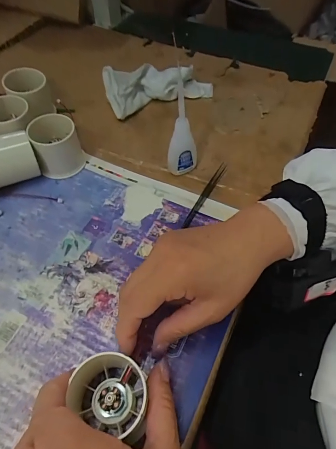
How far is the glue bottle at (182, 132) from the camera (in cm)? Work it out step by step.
Edges: (173, 31), (173, 175)
Physical size: about 15.0 cm
Size in the image = 175 - 31 = 144 px
Focal length: about 310 px
Distance = focal length * physical size / size in the image = 310 * 15.0 / 144 = 32.3 cm
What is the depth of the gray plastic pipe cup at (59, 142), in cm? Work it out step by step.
Edges: (45, 114), (69, 177)
Physical size: about 7.7 cm
Size in the image = sqrt((69 - 45)^2 + (177 - 114)^2) = 67 px
Distance = focal length * physical size / size in the image = 310 * 7.7 / 67 = 35.6 cm
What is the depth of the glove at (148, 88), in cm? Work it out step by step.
Edges: (112, 109), (212, 83)
Physical size: about 14.8 cm
Size in the image = sqrt((212 - 112)^2 + (109 - 83)^2) = 103 px
Distance = focal length * physical size / size in the image = 310 * 14.8 / 103 = 44.5 cm
